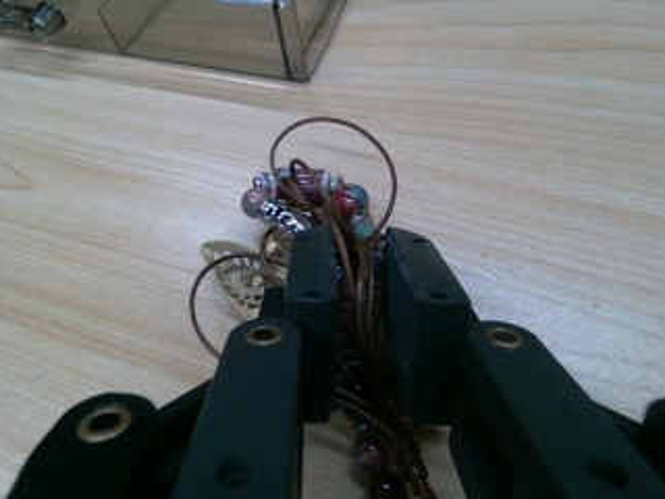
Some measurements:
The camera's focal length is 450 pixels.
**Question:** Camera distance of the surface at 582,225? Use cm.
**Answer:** 12.1cm

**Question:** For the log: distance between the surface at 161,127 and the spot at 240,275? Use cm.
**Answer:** 7.8cm

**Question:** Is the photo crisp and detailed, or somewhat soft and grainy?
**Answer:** The photo looks somewhat soft and grainy.

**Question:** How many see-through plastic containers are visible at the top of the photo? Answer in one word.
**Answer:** One

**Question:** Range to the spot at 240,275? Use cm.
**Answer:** 10.4cm

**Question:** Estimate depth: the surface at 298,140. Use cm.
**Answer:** 14.5cm

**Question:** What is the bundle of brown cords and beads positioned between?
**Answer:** It is between the two dark gripper jaws.

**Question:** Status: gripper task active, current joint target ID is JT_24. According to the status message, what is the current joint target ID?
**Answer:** JT_24

